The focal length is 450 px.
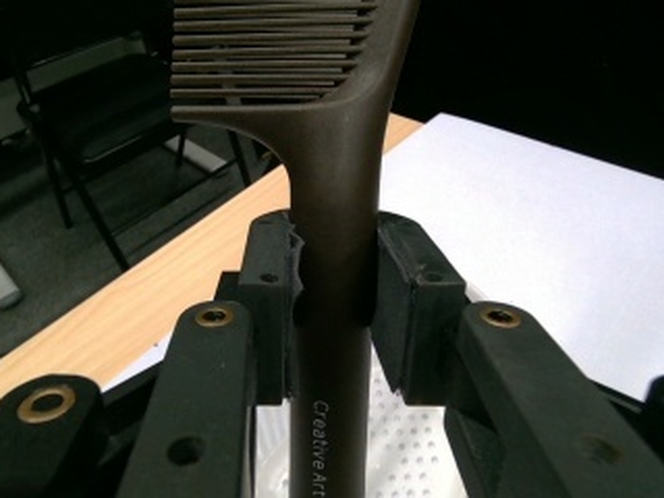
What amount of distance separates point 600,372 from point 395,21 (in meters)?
0.281

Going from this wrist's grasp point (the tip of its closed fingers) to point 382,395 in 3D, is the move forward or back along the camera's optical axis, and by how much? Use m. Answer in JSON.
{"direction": "forward", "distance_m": 0.162}

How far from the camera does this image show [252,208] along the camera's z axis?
445 mm

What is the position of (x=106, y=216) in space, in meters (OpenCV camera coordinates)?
(-0.723, -0.103, 1.397)

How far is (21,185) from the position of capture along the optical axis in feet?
5.099

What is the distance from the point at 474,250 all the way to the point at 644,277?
0.392 ft

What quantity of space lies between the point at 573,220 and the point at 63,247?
4.545 ft

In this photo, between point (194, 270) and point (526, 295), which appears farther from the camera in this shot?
point (194, 270)

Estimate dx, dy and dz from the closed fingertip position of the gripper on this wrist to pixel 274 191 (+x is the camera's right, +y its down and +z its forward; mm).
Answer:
(-61, -66, 349)

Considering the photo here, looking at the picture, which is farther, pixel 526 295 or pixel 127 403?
pixel 526 295

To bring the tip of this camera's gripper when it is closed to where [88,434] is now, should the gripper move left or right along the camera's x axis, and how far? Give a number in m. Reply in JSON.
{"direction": "left", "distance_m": 0.034}

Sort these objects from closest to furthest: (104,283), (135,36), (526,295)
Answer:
(526,295) → (104,283) → (135,36)

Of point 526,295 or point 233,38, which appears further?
point 526,295

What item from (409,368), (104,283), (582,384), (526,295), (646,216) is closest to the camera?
(582,384)

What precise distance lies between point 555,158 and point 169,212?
121.8 centimetres

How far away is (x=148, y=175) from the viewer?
155.2cm

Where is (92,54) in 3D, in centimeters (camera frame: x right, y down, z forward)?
(-70.7, -57.3, 127.6)

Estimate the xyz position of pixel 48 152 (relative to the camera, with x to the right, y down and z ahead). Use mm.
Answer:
(-662, -226, 1004)

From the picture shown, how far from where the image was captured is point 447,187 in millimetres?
423

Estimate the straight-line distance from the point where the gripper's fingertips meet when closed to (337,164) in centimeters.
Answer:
3.2

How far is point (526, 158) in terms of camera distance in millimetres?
448

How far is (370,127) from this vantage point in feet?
0.308

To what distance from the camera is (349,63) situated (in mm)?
92

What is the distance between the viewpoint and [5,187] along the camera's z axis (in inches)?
61.03

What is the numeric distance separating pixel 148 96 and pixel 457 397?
1.132m

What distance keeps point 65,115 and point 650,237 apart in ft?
3.612

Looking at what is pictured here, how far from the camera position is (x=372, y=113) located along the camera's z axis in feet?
0.306
